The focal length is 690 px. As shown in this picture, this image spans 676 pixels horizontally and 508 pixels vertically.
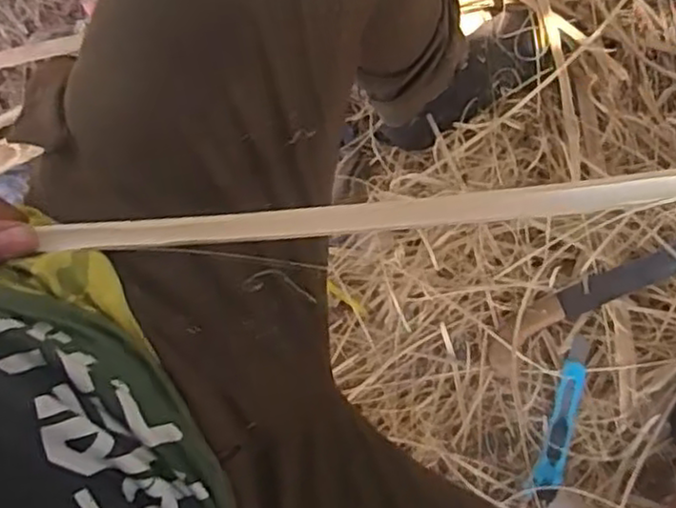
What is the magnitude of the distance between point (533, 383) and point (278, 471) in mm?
395

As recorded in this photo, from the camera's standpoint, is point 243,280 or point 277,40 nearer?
point 277,40

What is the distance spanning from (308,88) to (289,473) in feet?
0.709

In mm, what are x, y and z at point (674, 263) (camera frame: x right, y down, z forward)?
(342, 10, 664)

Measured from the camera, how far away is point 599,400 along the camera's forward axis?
70.7cm

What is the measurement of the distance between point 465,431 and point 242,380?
1.260ft

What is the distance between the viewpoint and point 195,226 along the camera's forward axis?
1.256 feet

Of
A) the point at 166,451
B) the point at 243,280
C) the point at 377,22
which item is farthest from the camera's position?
the point at 377,22

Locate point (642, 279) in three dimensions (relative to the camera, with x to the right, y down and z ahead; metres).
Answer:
(0.310, 0.027, 0.671)

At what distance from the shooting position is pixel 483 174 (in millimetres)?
736

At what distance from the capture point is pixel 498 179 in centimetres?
73.4

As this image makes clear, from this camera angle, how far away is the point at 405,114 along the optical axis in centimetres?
68.7

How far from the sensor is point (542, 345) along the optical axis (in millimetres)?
722

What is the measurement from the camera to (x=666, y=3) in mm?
742

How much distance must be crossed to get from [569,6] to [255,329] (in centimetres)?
58.3

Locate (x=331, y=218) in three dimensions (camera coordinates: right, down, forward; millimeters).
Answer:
(-3, -19, 368)

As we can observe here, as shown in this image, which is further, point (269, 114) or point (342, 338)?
point (342, 338)

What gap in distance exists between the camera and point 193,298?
40.1 centimetres

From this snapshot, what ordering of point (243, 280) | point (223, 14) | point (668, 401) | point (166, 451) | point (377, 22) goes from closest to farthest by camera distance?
1. point (166, 451)
2. point (223, 14)
3. point (243, 280)
4. point (377, 22)
5. point (668, 401)

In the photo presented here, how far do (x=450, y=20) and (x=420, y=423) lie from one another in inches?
15.73

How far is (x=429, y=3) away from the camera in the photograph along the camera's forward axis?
572 mm

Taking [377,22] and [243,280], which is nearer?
[243,280]

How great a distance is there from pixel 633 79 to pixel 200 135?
537mm
